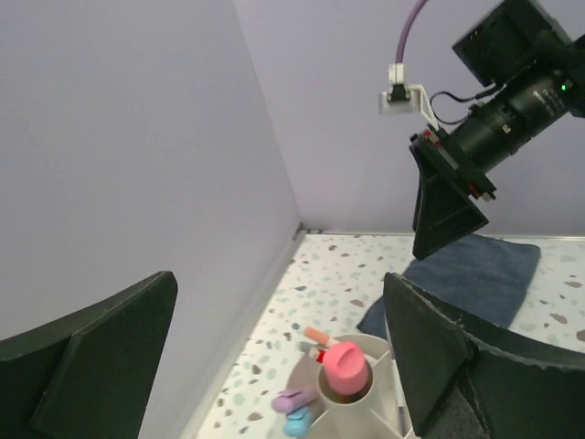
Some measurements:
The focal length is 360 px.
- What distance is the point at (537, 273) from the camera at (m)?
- Approx. 0.564 metres.
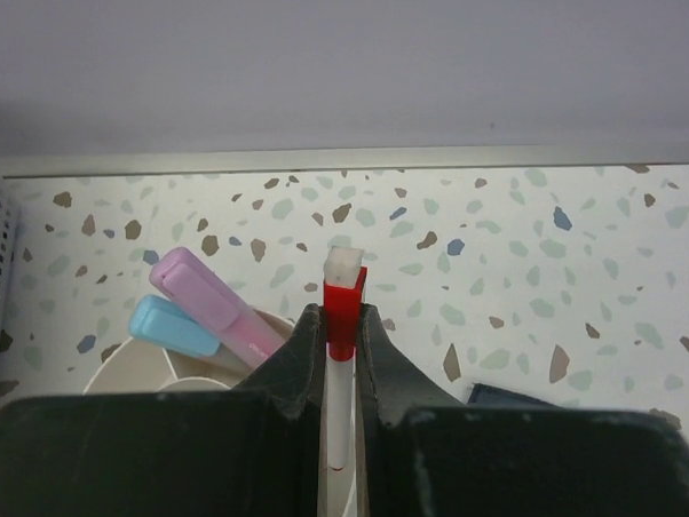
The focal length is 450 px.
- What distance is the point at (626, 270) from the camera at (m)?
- Approx. 0.339 metres.
